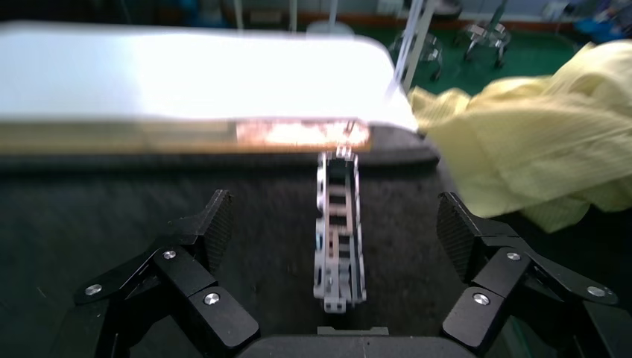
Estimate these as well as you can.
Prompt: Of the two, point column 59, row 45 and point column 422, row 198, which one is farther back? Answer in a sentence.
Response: Point column 59, row 45, it's more distant.

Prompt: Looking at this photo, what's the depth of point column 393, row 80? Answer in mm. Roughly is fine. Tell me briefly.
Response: About 471 millimeters from the camera.

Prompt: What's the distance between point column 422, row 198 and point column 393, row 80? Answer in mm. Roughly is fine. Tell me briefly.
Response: Around 234 millimeters.

